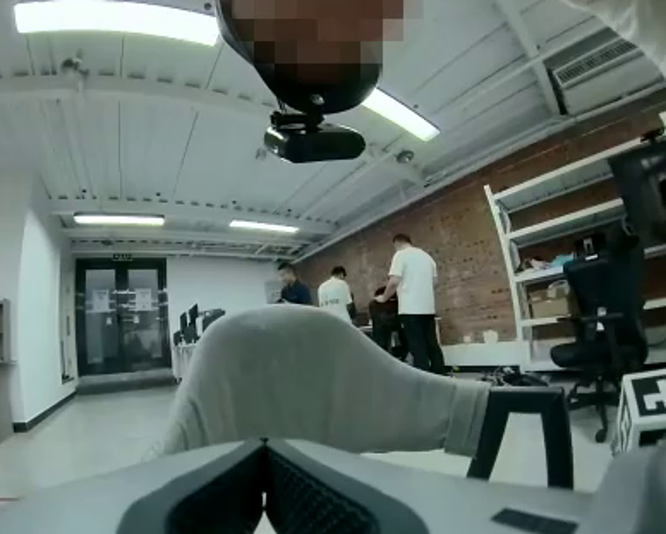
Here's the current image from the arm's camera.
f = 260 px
What is the distance between the camera and point (x=187, y=188) in feet? Round it. Tell me briefly.
Answer:
Depth: 11 ft.
Can you tell how far point (x=261, y=399) is from the camera in feet? Round it. Tell me briefly.
Answer:
1 ft, roughly.
Depth of point (x=30, y=304) minus depth of point (x=266, y=330) in feet? Round it. Tell me briefly.
Answer:
Around 4 ft, I think.
For this image, determine the depth of point (x=466, y=332). [feet] Round it. Tell me briefly.
Answer:
It's roughly 12 ft from the lens.
Depth reading at point (x=224, y=205) in feet? Round it. Tell me briefly.
Answer:
Roughly 13 ft.
What's the as-the-crow-flies distance from point (x=30, y=304) to point (x=454, y=308) in feet? Round it. Tell me briefly.
Answer:
Roughly 18 ft.
